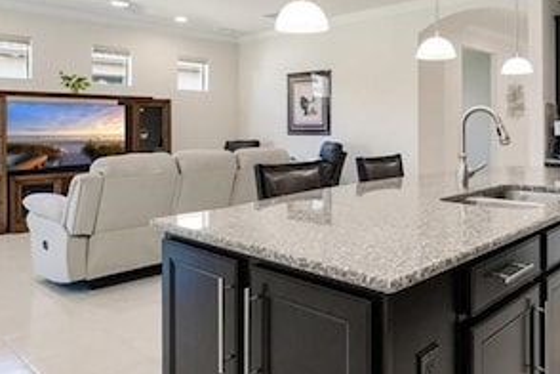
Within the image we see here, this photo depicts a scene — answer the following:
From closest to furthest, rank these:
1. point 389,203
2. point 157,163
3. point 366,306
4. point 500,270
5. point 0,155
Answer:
point 366,306 → point 500,270 → point 389,203 → point 157,163 → point 0,155

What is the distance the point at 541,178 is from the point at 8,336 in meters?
3.34

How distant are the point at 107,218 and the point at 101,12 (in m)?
4.36

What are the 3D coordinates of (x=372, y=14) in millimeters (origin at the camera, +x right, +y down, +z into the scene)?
(1297, -2387, 6708)

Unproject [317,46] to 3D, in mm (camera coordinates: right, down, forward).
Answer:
(605, -2159, 7606)

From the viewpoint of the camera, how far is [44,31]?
7.10m

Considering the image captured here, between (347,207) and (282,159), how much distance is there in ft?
10.2

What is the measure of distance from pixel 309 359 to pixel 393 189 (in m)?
1.41

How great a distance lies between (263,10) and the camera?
6905 millimetres

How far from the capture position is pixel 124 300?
13.3 feet

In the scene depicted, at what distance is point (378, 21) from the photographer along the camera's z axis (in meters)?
6.69

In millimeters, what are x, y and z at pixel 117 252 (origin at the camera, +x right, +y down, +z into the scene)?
(-1217, 478, 4269)

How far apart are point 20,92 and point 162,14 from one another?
214 cm

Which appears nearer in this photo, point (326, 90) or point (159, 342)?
point (159, 342)

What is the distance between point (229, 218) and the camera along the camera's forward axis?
1.84 metres

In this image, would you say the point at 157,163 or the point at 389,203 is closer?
the point at 389,203

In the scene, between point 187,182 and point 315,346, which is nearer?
point 315,346

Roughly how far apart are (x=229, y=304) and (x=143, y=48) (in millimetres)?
7141

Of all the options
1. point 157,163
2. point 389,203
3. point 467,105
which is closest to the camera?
point 389,203

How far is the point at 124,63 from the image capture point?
7.90 m

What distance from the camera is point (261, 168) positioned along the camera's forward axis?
121 inches

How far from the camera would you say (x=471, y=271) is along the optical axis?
1.35 metres

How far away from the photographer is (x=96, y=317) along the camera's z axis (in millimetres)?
3692
